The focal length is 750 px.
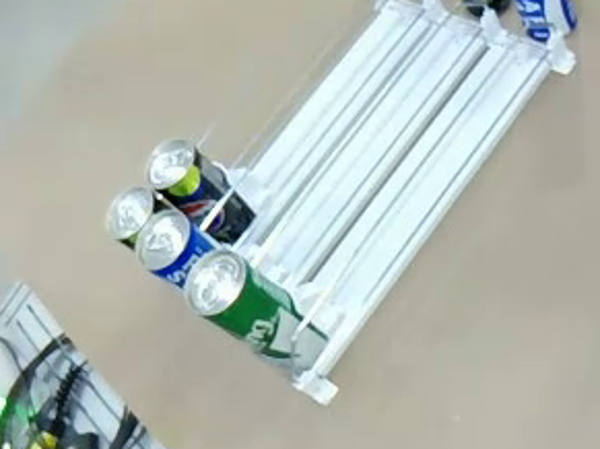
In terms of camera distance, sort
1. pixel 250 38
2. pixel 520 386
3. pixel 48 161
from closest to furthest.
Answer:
pixel 520 386 → pixel 250 38 → pixel 48 161

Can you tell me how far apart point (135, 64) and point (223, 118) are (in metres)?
0.219

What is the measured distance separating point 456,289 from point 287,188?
20.7 centimetres

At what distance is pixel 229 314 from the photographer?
519mm

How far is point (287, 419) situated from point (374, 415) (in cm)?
7.9

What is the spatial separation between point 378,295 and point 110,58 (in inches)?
23.15

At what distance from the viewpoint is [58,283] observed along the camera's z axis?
840 millimetres

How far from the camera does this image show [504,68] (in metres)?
0.665

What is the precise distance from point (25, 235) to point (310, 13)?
446mm

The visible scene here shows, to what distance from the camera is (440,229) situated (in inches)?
24.59

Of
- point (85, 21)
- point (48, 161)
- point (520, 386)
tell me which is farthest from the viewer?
point (85, 21)

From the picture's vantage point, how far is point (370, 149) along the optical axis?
0.697m

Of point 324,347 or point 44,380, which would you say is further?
point 44,380

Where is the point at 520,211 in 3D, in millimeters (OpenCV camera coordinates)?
(180, -12, 596)

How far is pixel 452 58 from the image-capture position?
700 mm

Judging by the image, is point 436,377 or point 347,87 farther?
point 347,87

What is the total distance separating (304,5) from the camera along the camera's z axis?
33.56 inches

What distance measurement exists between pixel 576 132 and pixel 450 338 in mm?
207

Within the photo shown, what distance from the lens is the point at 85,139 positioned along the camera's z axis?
3.092 feet

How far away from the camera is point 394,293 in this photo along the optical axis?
617 millimetres

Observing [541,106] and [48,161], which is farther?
[48,161]

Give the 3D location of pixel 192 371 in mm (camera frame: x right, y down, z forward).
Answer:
(-101, 136, 685)

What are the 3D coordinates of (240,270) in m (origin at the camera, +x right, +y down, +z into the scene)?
(-0.042, 0.032, 0.524)
